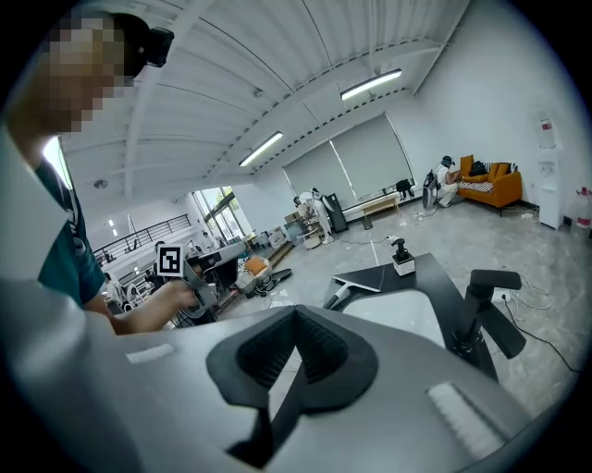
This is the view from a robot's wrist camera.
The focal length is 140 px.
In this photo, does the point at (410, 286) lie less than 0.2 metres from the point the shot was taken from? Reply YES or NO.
NO
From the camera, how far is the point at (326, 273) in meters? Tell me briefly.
2.32 metres, roughly.
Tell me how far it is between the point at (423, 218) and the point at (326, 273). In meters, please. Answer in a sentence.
The distance is about 2.34 metres.
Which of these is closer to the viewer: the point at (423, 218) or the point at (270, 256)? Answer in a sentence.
The point at (423, 218) sits closer.
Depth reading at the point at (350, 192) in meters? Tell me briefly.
Depth: 4.21 metres.
